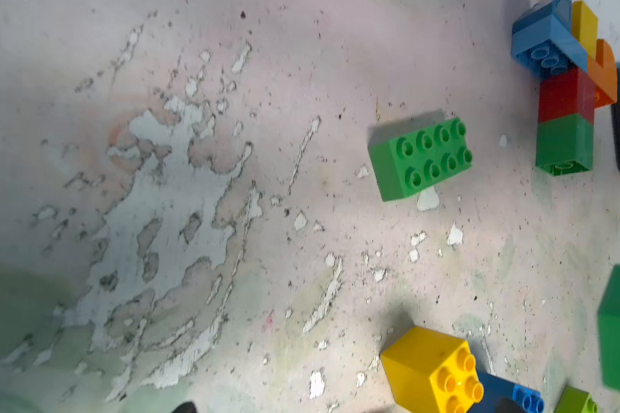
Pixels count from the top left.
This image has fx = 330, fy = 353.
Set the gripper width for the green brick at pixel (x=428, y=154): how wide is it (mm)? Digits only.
30

